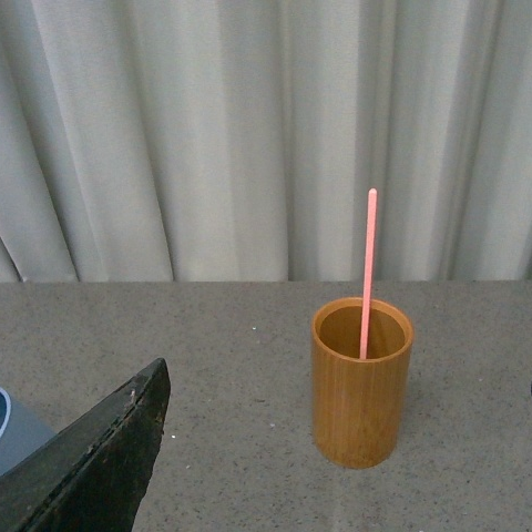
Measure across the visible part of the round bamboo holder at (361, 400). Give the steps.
Real span ≈ 7.6 cm
Edges: (311, 382), (406, 382)
Apparent span = 406 − 311 = 95 px
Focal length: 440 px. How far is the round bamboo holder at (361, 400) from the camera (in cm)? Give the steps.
Distance = focal length × real span / apparent span = 440 × 7.6 / 95 = 35.2 cm
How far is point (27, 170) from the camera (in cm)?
55.9
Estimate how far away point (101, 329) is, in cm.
55.7
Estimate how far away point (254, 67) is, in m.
0.501
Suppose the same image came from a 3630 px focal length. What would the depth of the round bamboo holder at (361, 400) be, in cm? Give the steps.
Distance = focal length × real span / apparent span = 3630 × 7.6 / 95 = 290.4 cm
